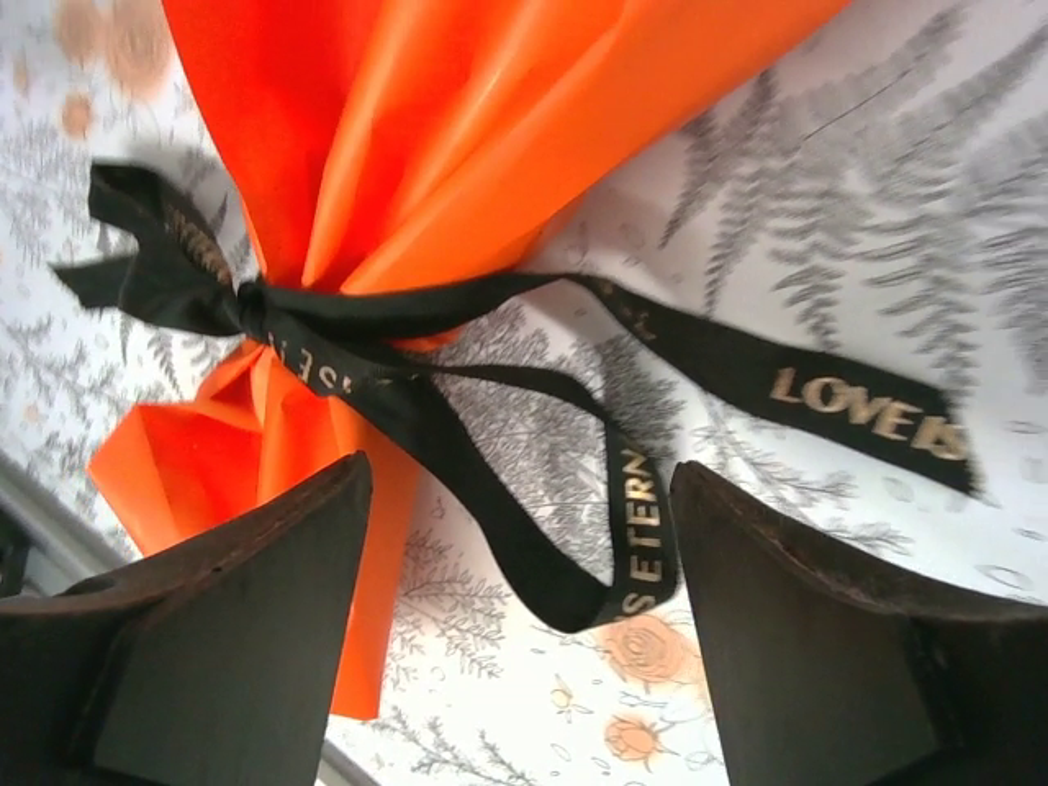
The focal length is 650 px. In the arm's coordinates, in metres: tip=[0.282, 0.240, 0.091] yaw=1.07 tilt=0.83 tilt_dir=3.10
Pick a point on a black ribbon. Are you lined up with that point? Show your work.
Black ribbon: at (333, 339)
Spot straight below the gripper: (624, 415)
Error right in the image ≈ -0.074 m
Error up in the image ≈ 0.028 m
Image right, in the arm's axes = (cos(yaw), sin(yaw)) = (cos(1.07), sin(1.07)) = (0.480, 0.877)
Image up, in the arm's axes = (-sin(yaw), cos(yaw)) = (-0.877, 0.480)
Move = error right × image right + error up × image up = -0.074 × (0.480, 0.877) + 0.028 × (-0.877, 0.480) = (-0.060, -0.051) m
New position = tip + move = (0.282, 0.240) + (-0.060, -0.051) = (0.222, 0.189) m
Length of the move = √((-0.060)² + (-0.051)²) = 0.079 m
Lined up (within 0.02 m)? 0.079 ≥ 0.02, so no
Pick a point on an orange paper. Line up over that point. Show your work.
Orange paper: at (402, 140)
Spot straight below the gripper: (624, 415)
Error right in the image ≈ -0.050 m
Error up in the image ≈ 0.085 m
Image right, in the arm's axes = (cos(yaw), sin(yaw)) = (cos(1.07), sin(1.07)) = (0.480, 0.877)
Image up, in the arm's axes = (-sin(yaw), cos(yaw)) = (-0.877, 0.480)
Move = error right × image right + error up × image up = -0.050 × (0.480, 0.877) + 0.085 × (-0.877, 0.480) = (-0.099, -0.003) m
New position = tip + move = (0.282, 0.240) + (-0.099, -0.003) = (0.183, 0.237) m
Length of the move = √((-0.099)² + (-0.003)²) = 0.099 m
Lined up already (within 0.02 m)? 0.099 ≥ 0.02, so no
